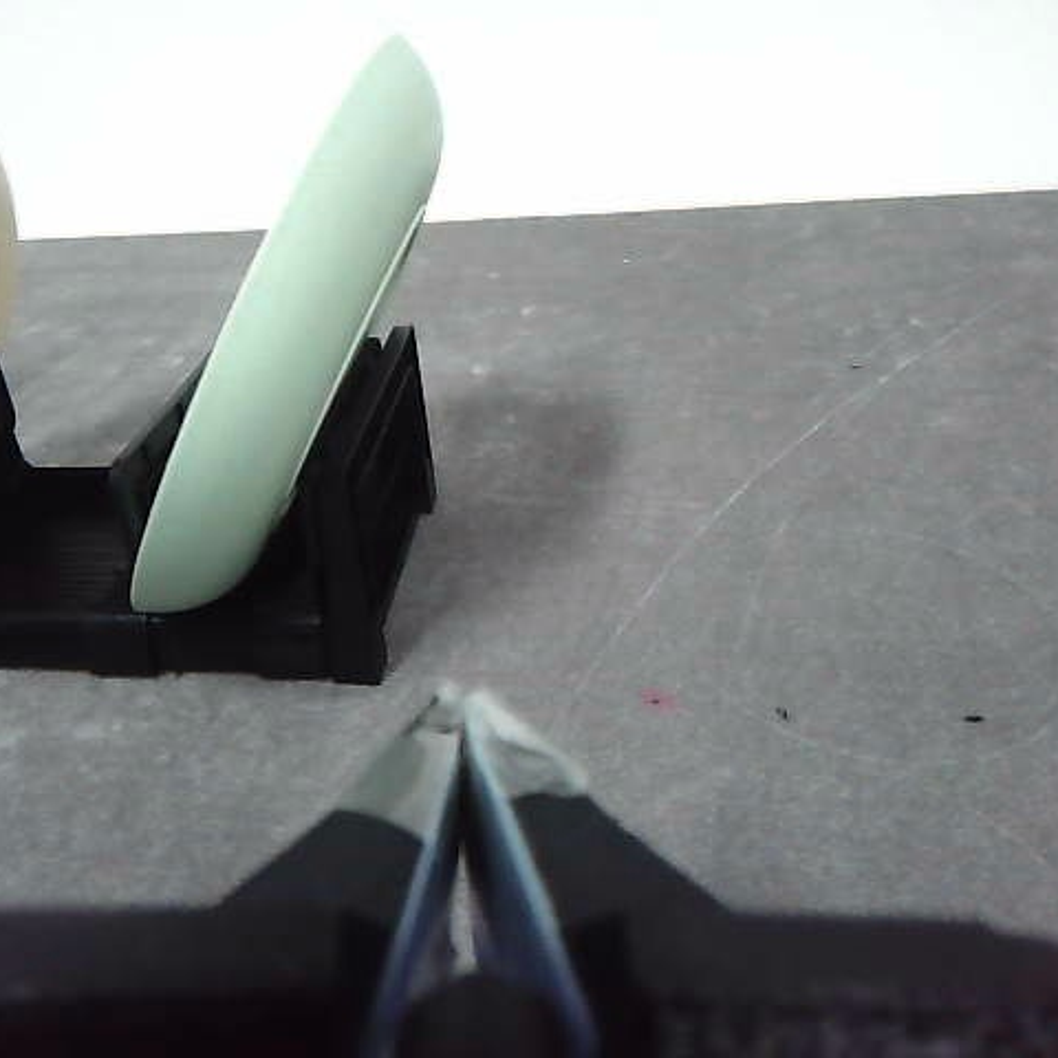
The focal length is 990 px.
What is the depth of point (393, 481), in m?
0.35
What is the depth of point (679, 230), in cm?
67.3
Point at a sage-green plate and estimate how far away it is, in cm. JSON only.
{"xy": [327, 263], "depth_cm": 24.1}
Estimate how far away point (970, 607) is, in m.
0.32
